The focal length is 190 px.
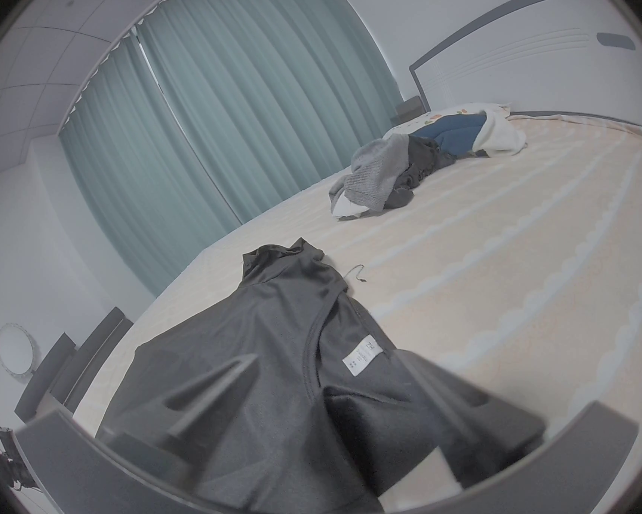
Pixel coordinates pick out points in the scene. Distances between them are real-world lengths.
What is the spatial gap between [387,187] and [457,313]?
0.829 feet

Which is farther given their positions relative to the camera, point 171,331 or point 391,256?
point 171,331

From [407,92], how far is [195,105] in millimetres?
1717

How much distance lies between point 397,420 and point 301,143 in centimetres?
165.9

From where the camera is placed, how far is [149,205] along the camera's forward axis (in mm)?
1544

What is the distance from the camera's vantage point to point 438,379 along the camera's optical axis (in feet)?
0.337

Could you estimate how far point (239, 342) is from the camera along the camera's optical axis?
8.94 inches

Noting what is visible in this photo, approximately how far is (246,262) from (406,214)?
1.026 feet

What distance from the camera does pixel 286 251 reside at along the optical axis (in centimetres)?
36.6

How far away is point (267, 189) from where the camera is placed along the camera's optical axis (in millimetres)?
1549

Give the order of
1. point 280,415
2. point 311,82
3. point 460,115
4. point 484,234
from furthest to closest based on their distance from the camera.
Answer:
point 311,82 → point 460,115 → point 484,234 → point 280,415

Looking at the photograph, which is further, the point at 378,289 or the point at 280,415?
the point at 378,289

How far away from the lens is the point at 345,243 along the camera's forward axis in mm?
318

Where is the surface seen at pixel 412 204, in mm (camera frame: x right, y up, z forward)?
(163, 93, 318)

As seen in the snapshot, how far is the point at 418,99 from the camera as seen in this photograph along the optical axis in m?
1.055

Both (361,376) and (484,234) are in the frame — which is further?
(484,234)

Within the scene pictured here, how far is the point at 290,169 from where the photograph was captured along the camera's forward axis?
4.879 feet

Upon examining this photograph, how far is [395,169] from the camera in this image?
0.340 m

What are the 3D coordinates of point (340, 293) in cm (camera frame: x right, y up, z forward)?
(2.0, -3.8, 19.7)

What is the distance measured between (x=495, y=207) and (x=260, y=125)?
1643 millimetres

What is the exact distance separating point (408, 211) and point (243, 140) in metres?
1.564

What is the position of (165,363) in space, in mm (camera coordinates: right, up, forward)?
(-279, -191, 262)

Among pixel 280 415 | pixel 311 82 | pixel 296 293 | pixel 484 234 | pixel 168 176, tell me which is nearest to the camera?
pixel 280 415
